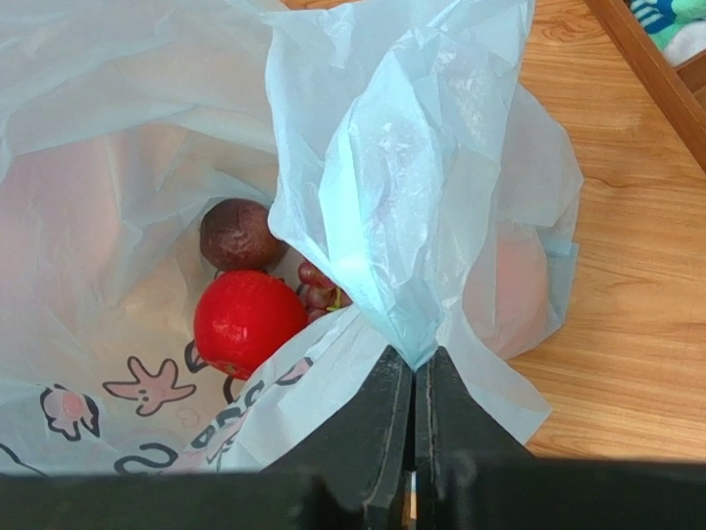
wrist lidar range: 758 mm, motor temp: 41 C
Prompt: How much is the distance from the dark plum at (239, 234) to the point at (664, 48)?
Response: It comes to 305mm.

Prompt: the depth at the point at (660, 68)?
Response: Estimated at 371mm.

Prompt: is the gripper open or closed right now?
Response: It's closed, pinching part of the plastic bag.

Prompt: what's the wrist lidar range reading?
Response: The wrist lidar range reads 758 mm.

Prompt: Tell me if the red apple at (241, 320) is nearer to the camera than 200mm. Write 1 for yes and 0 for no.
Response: 0

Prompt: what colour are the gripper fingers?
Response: They're black.

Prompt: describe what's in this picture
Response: A dark gripper is holding the edge of a translucent plastic bag with cartoon prints, and inside the open bag are a round red fruit, a dark brownish-purple round fruit and some grapes, all on a wood-grain surface.

